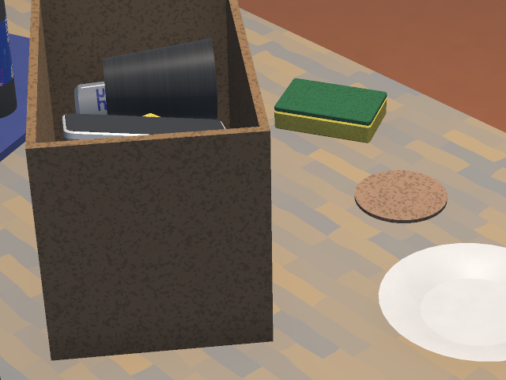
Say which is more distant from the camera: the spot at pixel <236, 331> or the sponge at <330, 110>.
The sponge at <330, 110>
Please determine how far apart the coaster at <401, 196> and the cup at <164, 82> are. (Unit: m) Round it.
Roughly 0.3 metres
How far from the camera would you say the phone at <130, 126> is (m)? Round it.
Roughly 1.2 metres
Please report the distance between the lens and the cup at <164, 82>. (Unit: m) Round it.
Roughly 1.3 metres
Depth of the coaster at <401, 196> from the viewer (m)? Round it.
Roughly 1.5 metres
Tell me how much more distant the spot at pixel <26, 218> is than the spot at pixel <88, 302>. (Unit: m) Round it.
Roughly 0.2 metres
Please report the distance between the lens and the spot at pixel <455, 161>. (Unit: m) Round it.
Roughly 1.5 metres
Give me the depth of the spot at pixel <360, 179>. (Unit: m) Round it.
Roughly 1.5 metres
